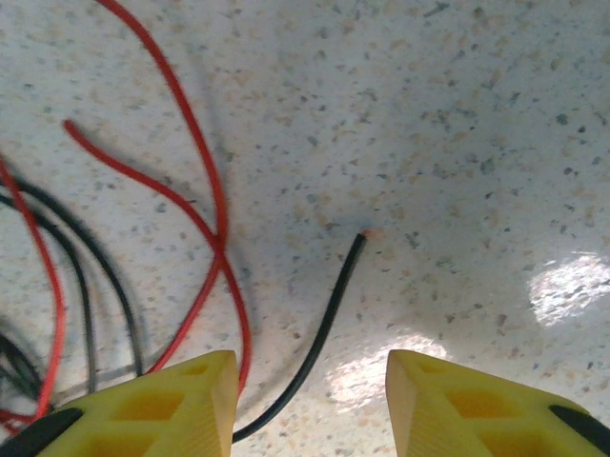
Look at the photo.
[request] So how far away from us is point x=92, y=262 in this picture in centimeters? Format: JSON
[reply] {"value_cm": 13.9}
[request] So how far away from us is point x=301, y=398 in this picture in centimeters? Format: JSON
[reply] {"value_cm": 12.3}
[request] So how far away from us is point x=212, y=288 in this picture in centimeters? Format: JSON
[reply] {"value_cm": 12.4}
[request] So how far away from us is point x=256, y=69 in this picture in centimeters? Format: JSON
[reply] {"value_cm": 10.1}
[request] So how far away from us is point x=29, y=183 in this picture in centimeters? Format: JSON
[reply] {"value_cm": 14.0}
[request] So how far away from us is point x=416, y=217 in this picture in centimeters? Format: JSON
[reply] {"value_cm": 9.7}
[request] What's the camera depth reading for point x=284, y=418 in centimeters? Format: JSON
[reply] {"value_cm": 12.8}
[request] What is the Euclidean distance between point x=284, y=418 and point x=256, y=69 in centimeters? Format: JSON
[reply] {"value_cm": 11.2}
